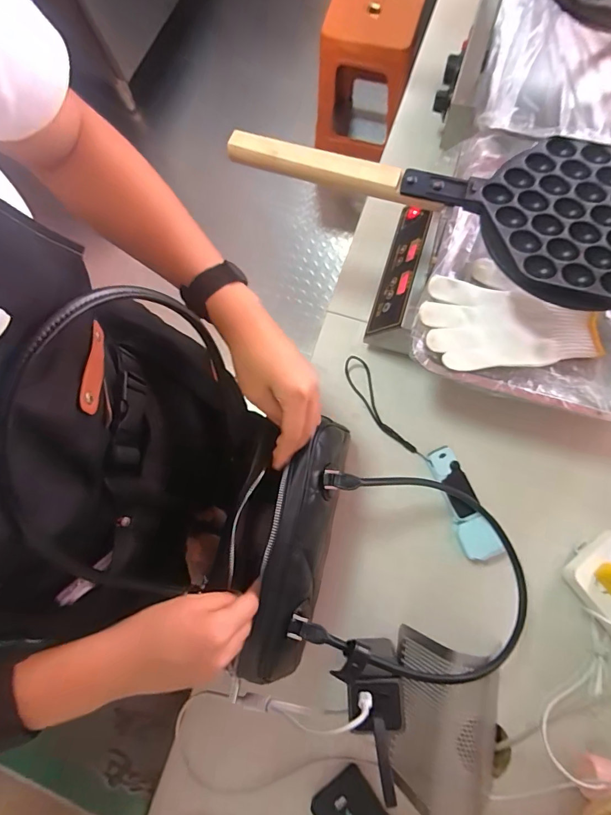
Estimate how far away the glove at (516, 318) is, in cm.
48.7
